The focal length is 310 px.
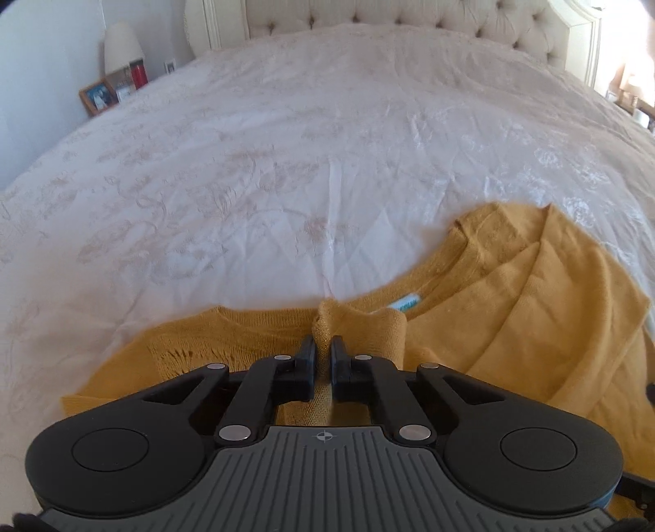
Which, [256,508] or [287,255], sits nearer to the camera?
[256,508]

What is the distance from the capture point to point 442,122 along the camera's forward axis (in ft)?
1.193

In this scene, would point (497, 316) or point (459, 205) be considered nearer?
point (497, 316)

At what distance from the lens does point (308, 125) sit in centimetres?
34.7

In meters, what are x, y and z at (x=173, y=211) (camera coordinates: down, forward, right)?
(-0.052, 0.231, -0.126)

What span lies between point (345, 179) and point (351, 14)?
3.274ft

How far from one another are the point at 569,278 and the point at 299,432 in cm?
21.7

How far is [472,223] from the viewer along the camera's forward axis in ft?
0.683

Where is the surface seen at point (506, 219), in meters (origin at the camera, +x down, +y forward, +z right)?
(-0.044, 0.210, 0.146)

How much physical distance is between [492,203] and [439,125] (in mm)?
195

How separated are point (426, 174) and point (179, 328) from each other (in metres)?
0.242

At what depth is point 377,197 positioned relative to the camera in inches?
9.33

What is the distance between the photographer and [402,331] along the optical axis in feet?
0.451

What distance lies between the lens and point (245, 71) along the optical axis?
60.8cm

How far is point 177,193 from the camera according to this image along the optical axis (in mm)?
250

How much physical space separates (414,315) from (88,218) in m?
0.311

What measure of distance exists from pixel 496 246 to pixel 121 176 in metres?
0.392

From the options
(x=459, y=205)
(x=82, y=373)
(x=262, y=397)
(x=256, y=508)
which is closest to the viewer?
(x=256, y=508)

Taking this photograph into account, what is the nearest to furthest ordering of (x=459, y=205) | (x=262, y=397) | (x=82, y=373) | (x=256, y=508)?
(x=256, y=508) → (x=262, y=397) → (x=82, y=373) → (x=459, y=205)

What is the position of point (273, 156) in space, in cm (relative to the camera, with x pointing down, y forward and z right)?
(-11.6, 28.3, -5.0)

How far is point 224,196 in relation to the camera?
0.786ft

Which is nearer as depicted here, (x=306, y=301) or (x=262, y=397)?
(x=262, y=397)

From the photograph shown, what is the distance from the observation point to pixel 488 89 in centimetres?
51.7
